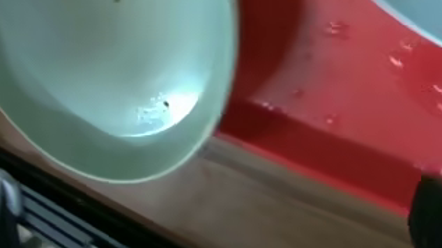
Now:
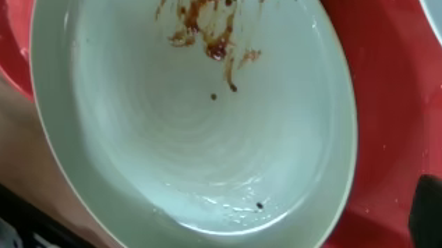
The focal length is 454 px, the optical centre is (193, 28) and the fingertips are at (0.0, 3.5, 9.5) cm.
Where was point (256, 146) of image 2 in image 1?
[158, 46]
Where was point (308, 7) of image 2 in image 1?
out of view
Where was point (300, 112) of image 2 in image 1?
[194, 7]
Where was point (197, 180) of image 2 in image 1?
[110, 85]
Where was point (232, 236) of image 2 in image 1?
[146, 136]
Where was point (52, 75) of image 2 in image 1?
out of view
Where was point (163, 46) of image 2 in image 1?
out of view
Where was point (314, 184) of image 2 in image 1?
[209, 77]
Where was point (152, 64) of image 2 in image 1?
out of view
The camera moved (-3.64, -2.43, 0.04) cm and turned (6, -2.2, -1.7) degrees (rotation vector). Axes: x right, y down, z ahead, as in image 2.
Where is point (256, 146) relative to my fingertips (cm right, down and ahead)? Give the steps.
Same point in image 1: (158, 46)
Lens distortion: small
With the camera's turn undone = (158, 46) rotated by (-6, 2.2, 1.7) degrees = (174, 93)
Disparity in x = 174 - 256 = -82 px
Pixels from centre = 174 - 193 = -19 px
Depth = (focal length · move right - pixels from centre · move ahead) / disparity = (454 · (-3.64) - (-19) · 0.04) / (-82) = (-1652.56 - (-0.76)) / (-82) = -1651.8 / (-82) = 20.1 cm
Right of the camera = (x - centre x) · depth / focal length = (256 - 193) · 20.1 / 454 = 2.8 cm
Down from the camera = (y - centre y) · depth / focal length = (146 - 28) · 20.1 / 454 = 5.2 cm
Offset = (right, down, depth) - fingertips = (2.8, 5.2, 20.1) - (0.0, 3.5, 9.5) = (2.8, 1.7, 10.6) cm
Between the fingers? no
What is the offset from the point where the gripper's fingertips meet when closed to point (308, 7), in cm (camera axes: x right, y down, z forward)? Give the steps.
Same point in image 1: out of view, so can't triangulate
Depth ≈ 17.0 cm
Right of the camera = (x - centre x) · depth / focal length = (308 - 193) · 17.0 / 454 = 4.3 cm
Down from the camera = (y - centre y) · depth / focal length = (7 - 28) · 17.0 / 454 = -0.8 cm
Offset = (right, down, depth) - fingertips = (4.3, -0.8, 17.0) - (0.0, 3.5, 9.5) = (4.3, -4.3, 7.5) cm
Between the fingers? no
